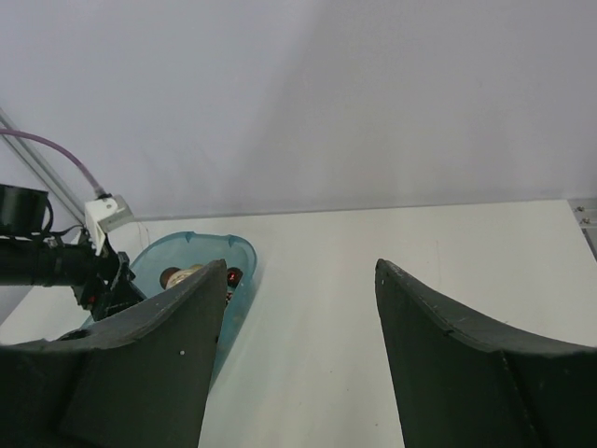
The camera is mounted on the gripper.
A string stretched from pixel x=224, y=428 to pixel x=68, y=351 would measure 20.3 inches.
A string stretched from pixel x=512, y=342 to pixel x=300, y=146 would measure 25.4 inches.
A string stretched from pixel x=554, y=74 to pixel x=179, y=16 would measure 22.1 inches.
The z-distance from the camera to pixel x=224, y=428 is 19.6 inches.
